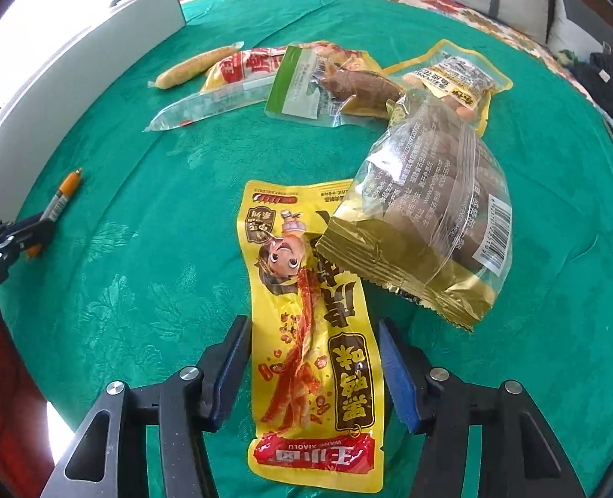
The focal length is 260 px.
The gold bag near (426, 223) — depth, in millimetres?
87 millimetres
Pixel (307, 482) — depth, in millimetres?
84 millimetres
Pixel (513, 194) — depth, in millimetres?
147 millimetres
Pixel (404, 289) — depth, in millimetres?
93 millimetres
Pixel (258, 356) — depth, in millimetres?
113 millimetres
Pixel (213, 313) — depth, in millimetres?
130 millimetres
